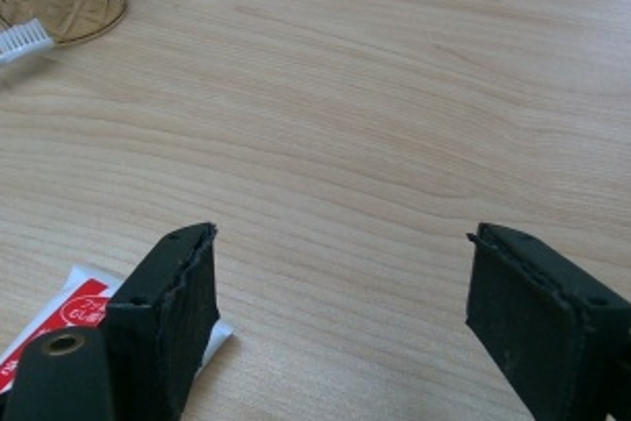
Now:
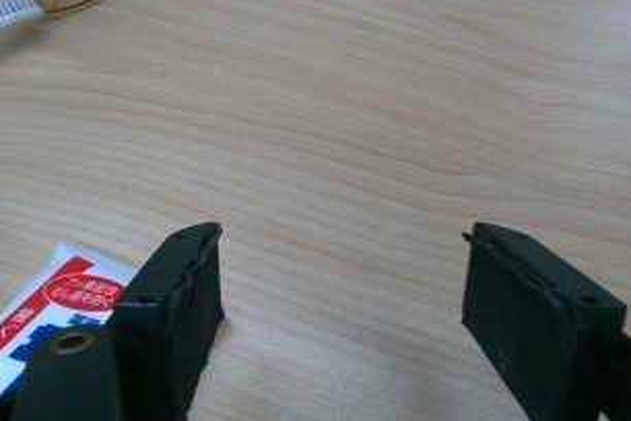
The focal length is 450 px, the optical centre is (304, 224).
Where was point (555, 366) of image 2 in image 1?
on the gripper
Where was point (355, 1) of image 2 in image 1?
[353, 32]
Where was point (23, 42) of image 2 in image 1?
[34, 71]
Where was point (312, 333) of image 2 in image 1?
[318, 351]
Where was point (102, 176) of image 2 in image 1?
[112, 201]
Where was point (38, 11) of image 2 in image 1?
[49, 42]
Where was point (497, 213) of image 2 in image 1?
hidden
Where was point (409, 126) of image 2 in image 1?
[406, 152]
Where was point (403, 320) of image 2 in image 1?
[405, 338]
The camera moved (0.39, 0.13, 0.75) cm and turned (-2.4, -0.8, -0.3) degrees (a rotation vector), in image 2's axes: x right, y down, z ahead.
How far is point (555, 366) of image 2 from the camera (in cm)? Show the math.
Match in image 1: it moves with the camera, so can't triangulate
Depth ≈ 7.0 cm
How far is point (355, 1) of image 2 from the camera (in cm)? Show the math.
Match in image 1: (353, 32)
Lens distortion: small
Corrected for the turn = (353, 32) rotated by (2.4, 0.8, 0.3) degrees = (361, 9)
Disparity in y = 9 - 1 = 8 px, too small to triangulate
Depth ≈ 23.1 cm
